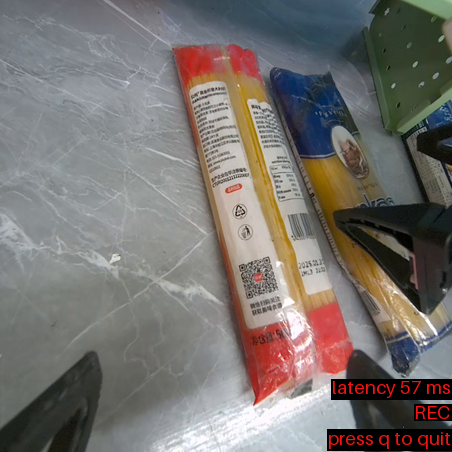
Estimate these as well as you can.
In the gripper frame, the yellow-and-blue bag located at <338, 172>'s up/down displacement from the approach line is 2.2cm up.
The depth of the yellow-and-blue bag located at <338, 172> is 23.0cm.
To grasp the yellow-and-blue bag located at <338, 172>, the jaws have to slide right.
